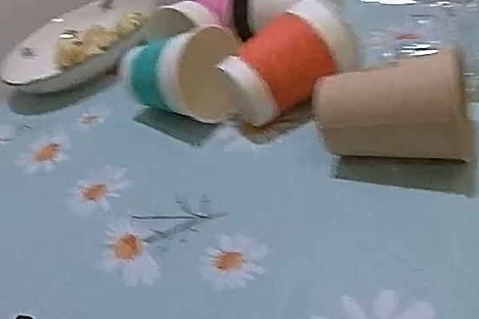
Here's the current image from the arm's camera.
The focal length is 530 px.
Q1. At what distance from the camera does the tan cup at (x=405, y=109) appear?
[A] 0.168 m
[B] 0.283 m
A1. B

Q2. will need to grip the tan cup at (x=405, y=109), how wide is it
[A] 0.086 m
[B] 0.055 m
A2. B

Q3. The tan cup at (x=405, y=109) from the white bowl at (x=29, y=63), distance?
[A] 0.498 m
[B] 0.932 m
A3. A

